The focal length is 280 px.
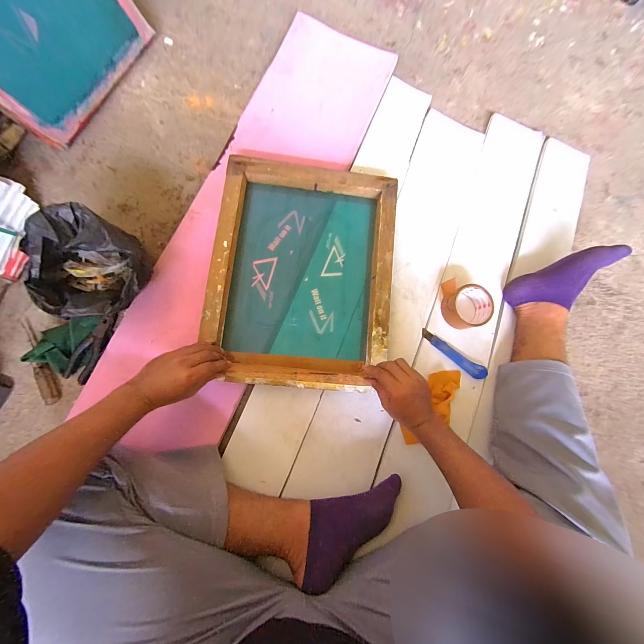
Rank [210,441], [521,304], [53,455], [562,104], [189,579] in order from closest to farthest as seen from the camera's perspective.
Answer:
[53,455]
[189,579]
[210,441]
[521,304]
[562,104]

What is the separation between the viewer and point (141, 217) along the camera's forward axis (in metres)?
0.602

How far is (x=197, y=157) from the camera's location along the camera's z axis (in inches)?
24.80

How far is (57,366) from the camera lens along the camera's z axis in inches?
20.67

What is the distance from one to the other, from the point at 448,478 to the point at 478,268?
1.470ft

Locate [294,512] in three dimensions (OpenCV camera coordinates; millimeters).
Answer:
(-48, 334, 484)

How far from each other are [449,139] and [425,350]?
52.2 cm

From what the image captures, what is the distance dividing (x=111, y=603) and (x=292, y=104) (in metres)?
0.929

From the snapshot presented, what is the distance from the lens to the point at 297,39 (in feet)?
2.121

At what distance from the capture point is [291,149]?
641 millimetres

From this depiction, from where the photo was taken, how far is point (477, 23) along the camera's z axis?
72.1 centimetres

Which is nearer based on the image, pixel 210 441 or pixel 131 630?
pixel 131 630

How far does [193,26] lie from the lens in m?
0.661

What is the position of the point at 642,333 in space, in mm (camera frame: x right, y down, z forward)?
(752, 28, 650)

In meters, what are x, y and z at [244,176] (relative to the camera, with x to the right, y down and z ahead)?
(-0.165, -0.306, 0.584)

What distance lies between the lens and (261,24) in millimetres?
680

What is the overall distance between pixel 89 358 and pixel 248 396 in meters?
0.313

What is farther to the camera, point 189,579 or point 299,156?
point 299,156

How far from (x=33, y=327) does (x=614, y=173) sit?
1374 mm

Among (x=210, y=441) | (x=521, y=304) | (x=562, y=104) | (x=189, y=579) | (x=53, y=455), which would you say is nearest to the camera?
(x=53, y=455)

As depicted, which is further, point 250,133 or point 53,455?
point 250,133

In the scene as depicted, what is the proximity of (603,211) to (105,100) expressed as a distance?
119.0 centimetres

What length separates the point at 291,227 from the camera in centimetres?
60.8
